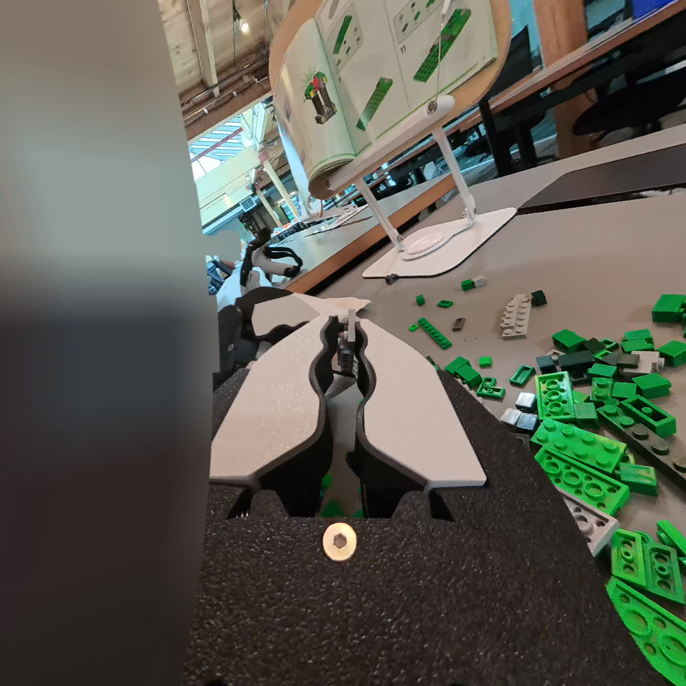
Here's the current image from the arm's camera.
Query: What is the distance between the camera and the table located at 556,267 (m)?
Result: The table located at 556,267 lies at roughly 0.256 meters from the camera.
Query: How far into the scene is the spot at 557,5, counting from the camera (m)?
Result: The spot at 557,5 sits 1.763 meters from the camera.
Query: Need depth of the spot at 662,467 from the camera. I need it in m.
Result: The camera depth at the spot at 662,467 is 0.113 meters.
Query: Which is farther from the spot the photo was taken from, the spot at 325,344 or the spot at 345,410?
Result: Seen from the camera, of the spot at 325,344 and the spot at 345,410 the further one is the spot at 345,410.
Query: Distance from camera to the spot at 446,99: does it exceed 0.2 meters?
Result: yes
Query: What depth does the camera see the spot at 681,173 at (m)?
Result: The photo places the spot at 681,173 at a depth of 0.266 meters.
Query: Say whether the spot at 671,500 is located less than 0.3 meters from the camera that shot this.
Result: yes
